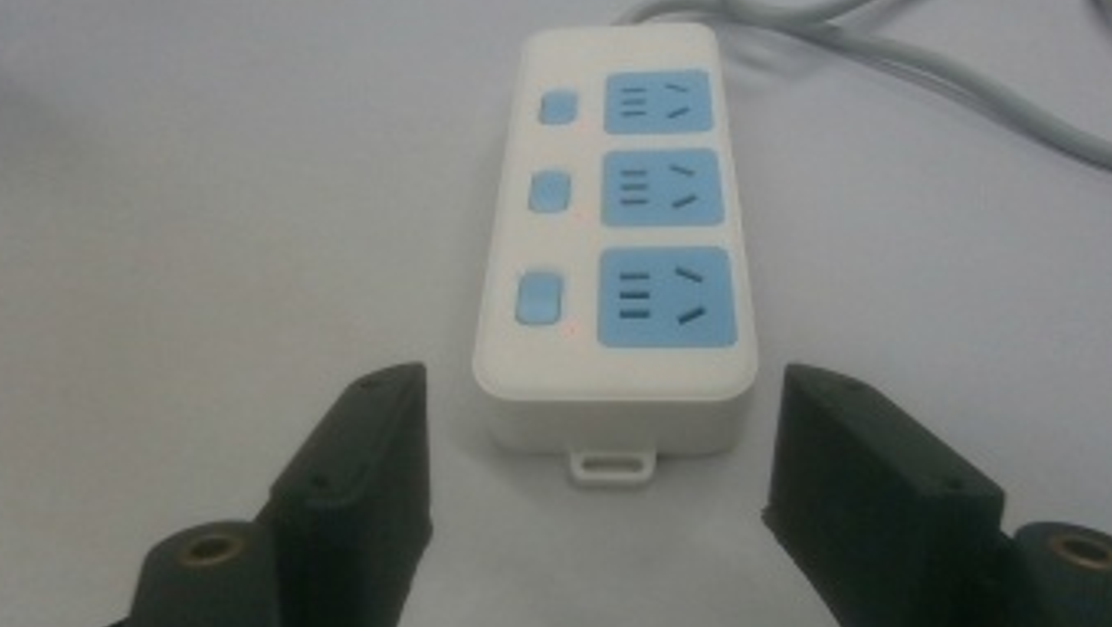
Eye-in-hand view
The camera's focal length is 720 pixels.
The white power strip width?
69 mm.
